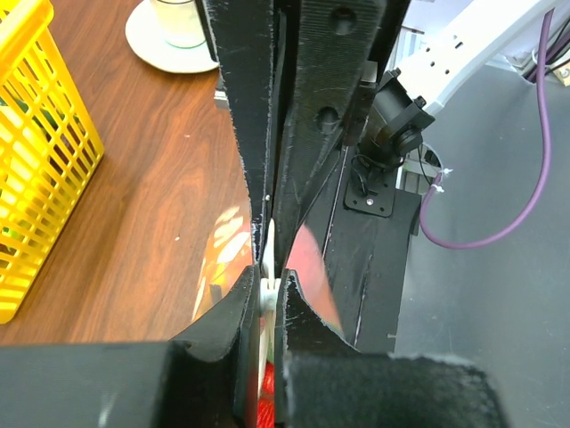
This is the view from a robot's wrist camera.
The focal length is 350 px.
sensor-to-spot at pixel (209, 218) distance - 0.49 m.
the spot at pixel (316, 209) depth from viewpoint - 0.50 m.
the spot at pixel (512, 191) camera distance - 0.54 m.
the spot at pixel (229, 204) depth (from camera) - 0.50 m.
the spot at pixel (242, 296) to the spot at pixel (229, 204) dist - 0.40 m.
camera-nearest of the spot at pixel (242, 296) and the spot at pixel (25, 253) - The spot at pixel (242, 296).
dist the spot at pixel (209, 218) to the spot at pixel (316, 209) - 0.15 m.
